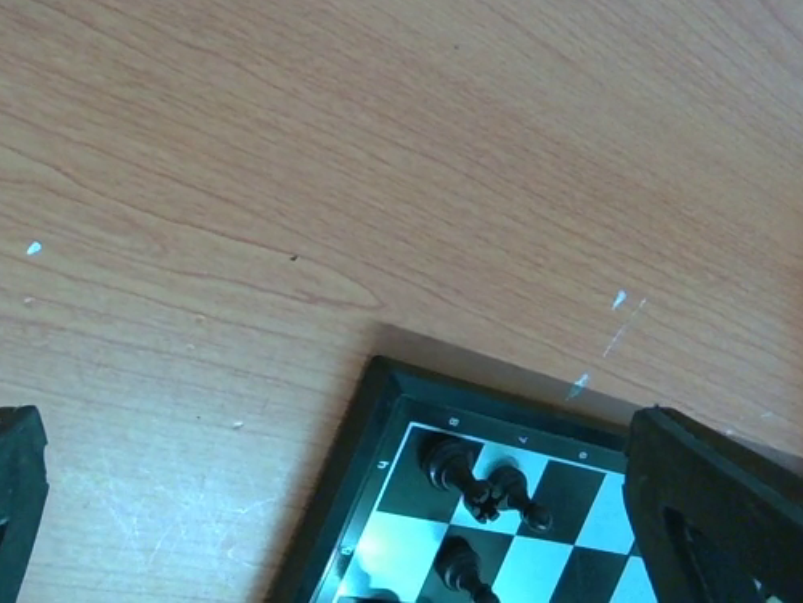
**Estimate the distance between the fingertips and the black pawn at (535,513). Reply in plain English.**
Distance from the fingertips to the black pawn at (535,513): 5.7 inches.

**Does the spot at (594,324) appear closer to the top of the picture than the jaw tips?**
Yes.

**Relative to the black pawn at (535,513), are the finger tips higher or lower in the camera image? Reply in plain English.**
In the camera image, the finger tips appear higher than the black pawn at (535,513).

